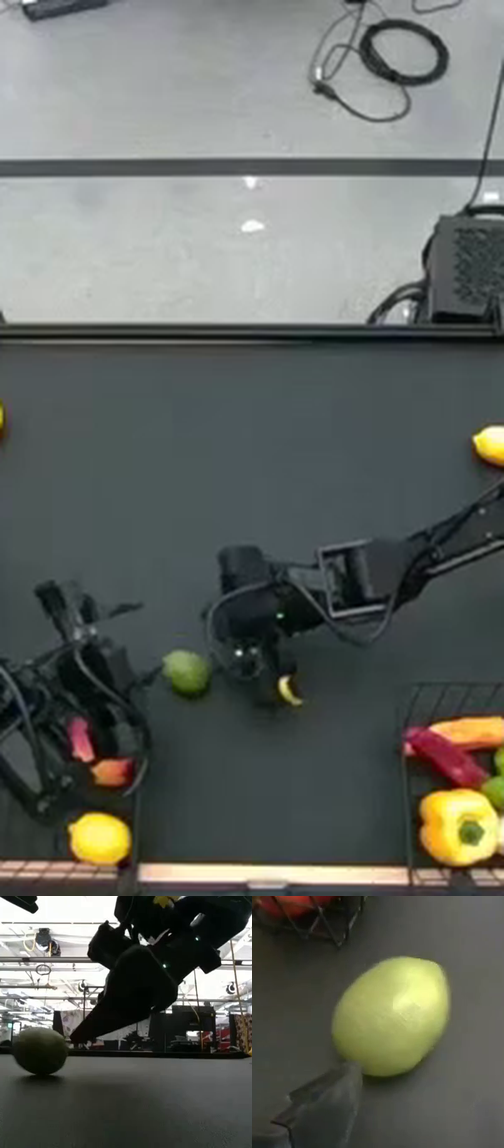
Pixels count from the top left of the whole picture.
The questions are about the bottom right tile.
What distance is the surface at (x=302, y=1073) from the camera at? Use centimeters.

15.3 cm

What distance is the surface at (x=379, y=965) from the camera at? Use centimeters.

13.6 cm

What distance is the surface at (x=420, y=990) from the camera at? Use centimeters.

12.2 cm

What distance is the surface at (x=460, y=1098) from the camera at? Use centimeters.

13.3 cm

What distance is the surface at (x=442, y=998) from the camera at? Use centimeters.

12.8 cm

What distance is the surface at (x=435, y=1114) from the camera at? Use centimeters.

13.2 cm

